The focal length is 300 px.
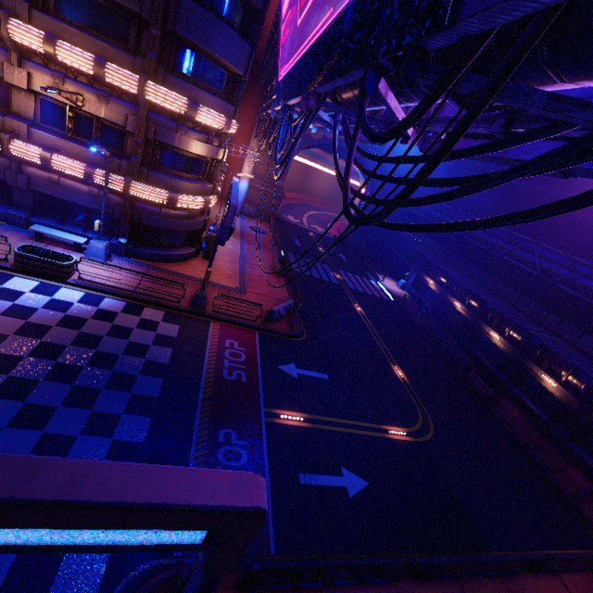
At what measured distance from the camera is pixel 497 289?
2572 cm

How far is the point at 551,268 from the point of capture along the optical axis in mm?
20844

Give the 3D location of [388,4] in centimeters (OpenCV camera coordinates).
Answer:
(103, -326, 331)

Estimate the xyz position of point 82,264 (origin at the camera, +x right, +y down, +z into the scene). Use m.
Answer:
(-11.39, -1.70, 15.74)

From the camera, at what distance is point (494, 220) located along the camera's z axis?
321cm

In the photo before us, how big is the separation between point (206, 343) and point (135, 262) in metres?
7.59

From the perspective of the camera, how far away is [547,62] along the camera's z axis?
8.53 feet

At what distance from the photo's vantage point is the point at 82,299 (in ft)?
45.4

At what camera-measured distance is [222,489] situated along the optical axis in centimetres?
207

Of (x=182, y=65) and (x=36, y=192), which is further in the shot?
(x=36, y=192)

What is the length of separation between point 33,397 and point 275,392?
8.56 m

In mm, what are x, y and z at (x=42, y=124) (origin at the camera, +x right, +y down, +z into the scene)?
(-12700, -8582, 14805)

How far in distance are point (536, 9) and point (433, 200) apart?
2218 mm

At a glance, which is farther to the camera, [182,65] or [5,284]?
[182,65]

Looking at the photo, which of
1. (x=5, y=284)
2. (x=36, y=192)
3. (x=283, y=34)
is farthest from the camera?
(x=36, y=192)

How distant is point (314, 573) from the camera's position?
8.12m

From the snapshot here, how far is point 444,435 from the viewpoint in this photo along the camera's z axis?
1583cm

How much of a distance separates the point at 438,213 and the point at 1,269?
118 feet

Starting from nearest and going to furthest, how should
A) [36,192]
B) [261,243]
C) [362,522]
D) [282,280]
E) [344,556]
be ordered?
[344,556] < [362,522] < [36,192] < [282,280] < [261,243]

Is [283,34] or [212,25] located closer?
[283,34]

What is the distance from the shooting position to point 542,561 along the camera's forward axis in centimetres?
1030

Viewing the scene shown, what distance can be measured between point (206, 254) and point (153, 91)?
10.3 meters

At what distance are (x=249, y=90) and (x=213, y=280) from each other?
88.7ft
